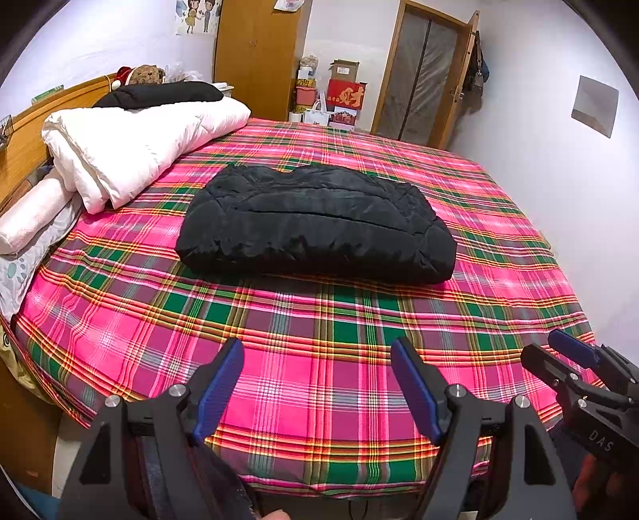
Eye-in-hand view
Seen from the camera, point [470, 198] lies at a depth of 778 millimeters.
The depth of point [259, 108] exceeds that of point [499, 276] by 1480 millimeters.
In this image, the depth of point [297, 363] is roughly 313 millimeters.
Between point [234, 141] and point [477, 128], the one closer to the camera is point [234, 141].
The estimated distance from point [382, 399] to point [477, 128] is 2717 millimeters.
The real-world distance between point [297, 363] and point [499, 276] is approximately 543 millimeters.
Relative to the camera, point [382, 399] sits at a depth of 291 millimeters.
